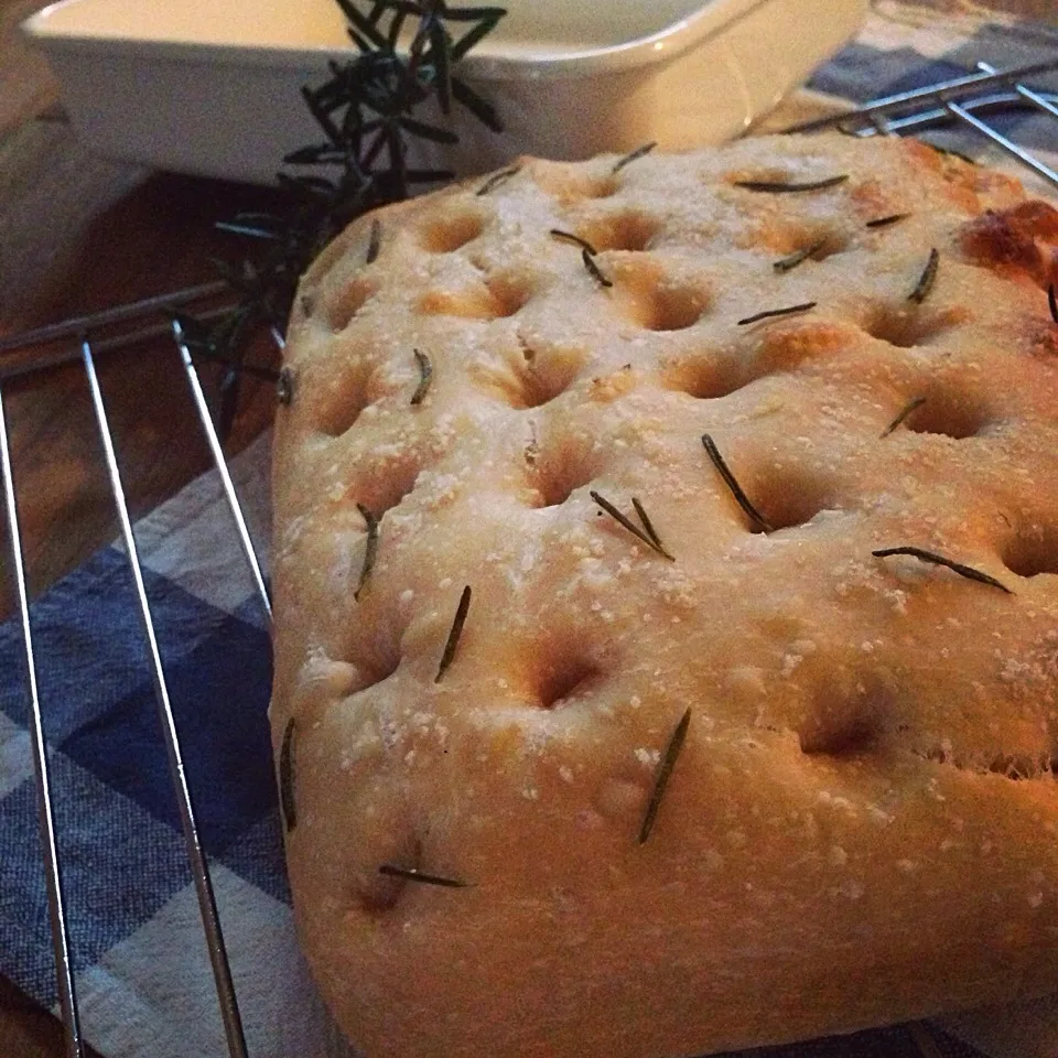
the rosemary needle at pixel (665, 775) width (real): 2 mm
the rosemary needle at pixel (665, 775) distance from viewpoint: 268 mm
